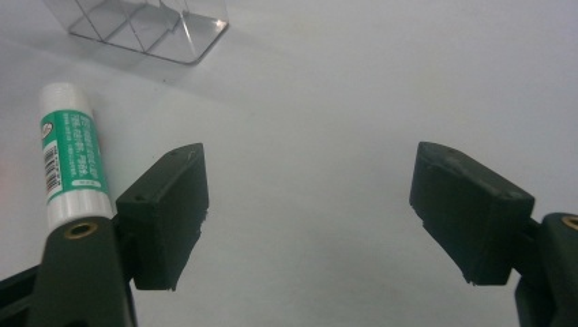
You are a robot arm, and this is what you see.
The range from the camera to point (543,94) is 19.1 centimeters.
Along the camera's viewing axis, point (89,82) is 21.0 centimeters out.
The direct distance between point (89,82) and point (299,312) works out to 20.9 centimeters.
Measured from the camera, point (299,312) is 12.8 centimeters away.
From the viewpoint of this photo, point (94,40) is 23.7 centimeters away.
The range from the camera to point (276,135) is 18.0 centimeters.
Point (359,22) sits 23.9 centimeters from the camera.
